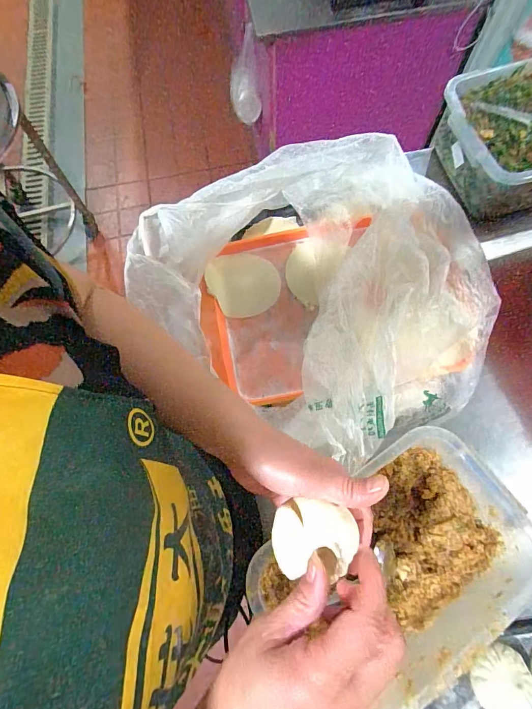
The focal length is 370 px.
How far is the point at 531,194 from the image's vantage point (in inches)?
24.36

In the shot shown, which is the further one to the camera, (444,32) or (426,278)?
(444,32)

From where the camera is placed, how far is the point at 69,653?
184mm

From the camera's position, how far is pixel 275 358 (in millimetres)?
574

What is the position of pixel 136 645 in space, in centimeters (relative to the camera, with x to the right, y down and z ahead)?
(-7.4, 16.6, 20.9)

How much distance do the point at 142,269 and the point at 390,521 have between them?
45.0cm

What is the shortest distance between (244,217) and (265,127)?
1.207 m

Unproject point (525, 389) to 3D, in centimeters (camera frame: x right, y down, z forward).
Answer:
(41.8, 5.6, 59.1)

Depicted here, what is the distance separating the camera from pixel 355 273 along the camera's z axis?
1.823ft

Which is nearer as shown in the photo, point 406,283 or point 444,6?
point 406,283

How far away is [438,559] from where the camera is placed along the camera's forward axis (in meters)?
0.420

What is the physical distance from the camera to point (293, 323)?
0.594 metres

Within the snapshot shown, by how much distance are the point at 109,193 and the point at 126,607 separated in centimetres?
190.6

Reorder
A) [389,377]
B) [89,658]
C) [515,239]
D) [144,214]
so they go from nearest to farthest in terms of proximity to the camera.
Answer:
[89,658]
[389,377]
[144,214]
[515,239]

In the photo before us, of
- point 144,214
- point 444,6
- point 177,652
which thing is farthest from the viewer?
point 444,6

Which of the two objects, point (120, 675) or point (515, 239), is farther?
point (515, 239)

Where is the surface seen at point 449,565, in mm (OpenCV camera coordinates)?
(207, 239, 415)

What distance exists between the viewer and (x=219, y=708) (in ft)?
0.693

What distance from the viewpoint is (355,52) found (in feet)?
3.781

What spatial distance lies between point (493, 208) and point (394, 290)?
0.307 metres

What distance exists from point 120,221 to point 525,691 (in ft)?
6.500

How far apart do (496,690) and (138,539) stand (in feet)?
1.557

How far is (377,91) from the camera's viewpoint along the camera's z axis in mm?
1247
